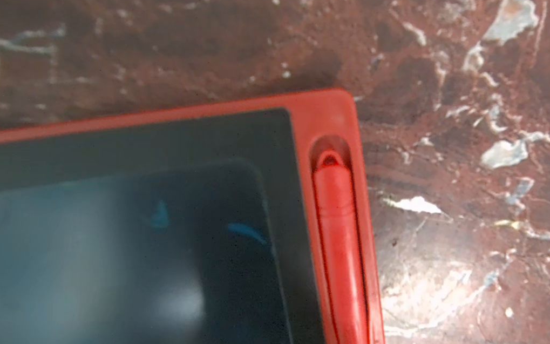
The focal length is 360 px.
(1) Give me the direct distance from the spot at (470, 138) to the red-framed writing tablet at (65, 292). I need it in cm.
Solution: Close to 10.6 centimeters.
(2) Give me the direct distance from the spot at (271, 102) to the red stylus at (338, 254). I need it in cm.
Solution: Close to 3.8 centimeters.
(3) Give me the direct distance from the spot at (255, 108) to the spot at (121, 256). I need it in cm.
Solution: Close to 4.6 centimeters.
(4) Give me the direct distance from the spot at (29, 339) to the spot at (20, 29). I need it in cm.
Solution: Close to 6.7 centimeters.
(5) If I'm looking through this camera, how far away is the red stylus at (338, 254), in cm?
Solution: It's roughly 8.9 centimeters from the lens.
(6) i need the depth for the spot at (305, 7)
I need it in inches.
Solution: 3.3 inches.
